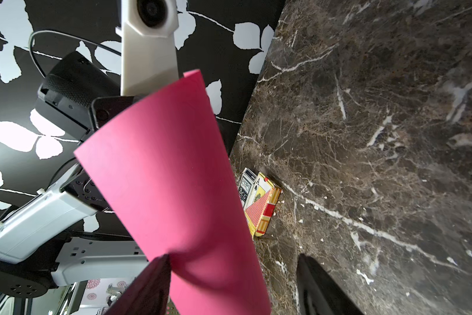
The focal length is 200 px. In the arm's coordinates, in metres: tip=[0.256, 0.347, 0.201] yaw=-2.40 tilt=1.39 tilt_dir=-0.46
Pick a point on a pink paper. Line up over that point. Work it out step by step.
Pink paper: at (154, 160)
Where the gripper would land: (441, 292)
Error right in the image ~ 0.024 m, after correcting for the viewing angle (in raw pixels, the point is left of the landing spot)
Error up in the image ~ 0.025 m
Image right, in the arm's axes = (cos(yaw), sin(yaw)) = (cos(-2.40), sin(-2.40)) = (-0.737, -0.675)
Image up, in the arm's axes = (-sin(yaw), cos(yaw)) = (0.675, -0.737)
Move = error right * image right + error up * image up = 0.024 * (-0.737, -0.675) + 0.025 * (0.675, -0.737) = (-0.001, -0.035) m
Target = tip + move = (0.256, 0.347) + (-0.001, -0.035) = (0.255, 0.312) m
Length of the move = sqrt((-0.001)**2 + (-0.035)**2) = 0.035 m
Lined up before the move (within 0.02 m)? 0.035 >= 0.02, so no
